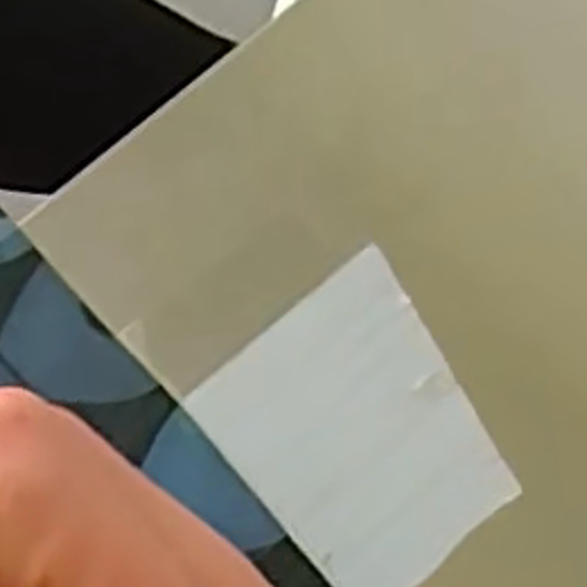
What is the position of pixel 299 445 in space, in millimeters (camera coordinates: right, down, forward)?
(1, 35, 301)

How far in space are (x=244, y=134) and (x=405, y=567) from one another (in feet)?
0.371

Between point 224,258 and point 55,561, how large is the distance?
0.136 m

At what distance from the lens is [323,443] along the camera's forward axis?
0.985 ft

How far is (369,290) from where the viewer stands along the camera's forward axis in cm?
31.0

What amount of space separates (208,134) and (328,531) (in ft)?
0.338

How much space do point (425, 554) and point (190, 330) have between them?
7.5 cm

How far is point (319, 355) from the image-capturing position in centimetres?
30.6

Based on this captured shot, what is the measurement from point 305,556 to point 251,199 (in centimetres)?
8.7

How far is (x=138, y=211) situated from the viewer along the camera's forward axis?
32.3 centimetres

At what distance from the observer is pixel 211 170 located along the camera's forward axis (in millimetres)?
326

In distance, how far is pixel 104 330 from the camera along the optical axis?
312 millimetres

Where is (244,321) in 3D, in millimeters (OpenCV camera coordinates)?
(-11, 7, 311)

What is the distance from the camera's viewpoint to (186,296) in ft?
1.031

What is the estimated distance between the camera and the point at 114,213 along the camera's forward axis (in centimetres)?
32.4

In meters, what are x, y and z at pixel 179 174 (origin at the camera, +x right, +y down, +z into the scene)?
(-0.028, -0.028, 0.327)

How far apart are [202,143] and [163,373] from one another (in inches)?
2.37

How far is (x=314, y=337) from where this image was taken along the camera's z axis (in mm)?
307
